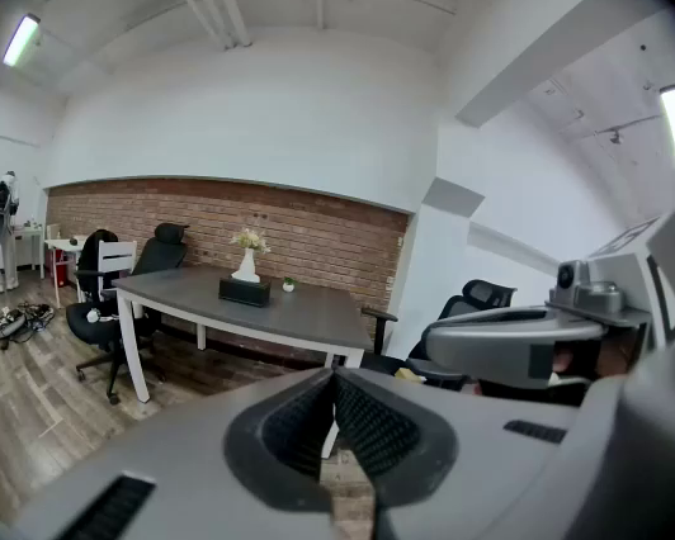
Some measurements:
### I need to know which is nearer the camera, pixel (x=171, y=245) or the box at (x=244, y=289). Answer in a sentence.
Between the box at (x=244, y=289) and pixel (x=171, y=245), the nearer to the camera turns out to be the box at (x=244, y=289).

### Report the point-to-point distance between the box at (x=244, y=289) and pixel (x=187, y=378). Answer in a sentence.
The Euclidean distance from the box at (x=244, y=289) to pixel (x=187, y=378) measures 40.8 inches.

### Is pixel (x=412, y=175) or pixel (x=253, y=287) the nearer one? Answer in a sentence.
In the comparison between pixel (x=412, y=175) and pixel (x=253, y=287), the closer to the camera is pixel (x=253, y=287).

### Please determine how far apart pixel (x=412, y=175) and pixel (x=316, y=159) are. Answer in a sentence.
Going straight from pixel (x=412, y=175) to pixel (x=316, y=159) covers 27.2 inches.

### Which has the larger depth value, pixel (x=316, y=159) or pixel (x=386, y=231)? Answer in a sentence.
Of pixel (x=316, y=159) and pixel (x=386, y=231), the more distant from the viewpoint is pixel (x=386, y=231).

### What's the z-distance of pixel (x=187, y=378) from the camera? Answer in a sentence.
Pixel (x=187, y=378) has a depth from the camera of 41.5 inches.

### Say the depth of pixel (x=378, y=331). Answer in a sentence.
In this image, the depth of pixel (x=378, y=331) is roughly 47.1 inches.

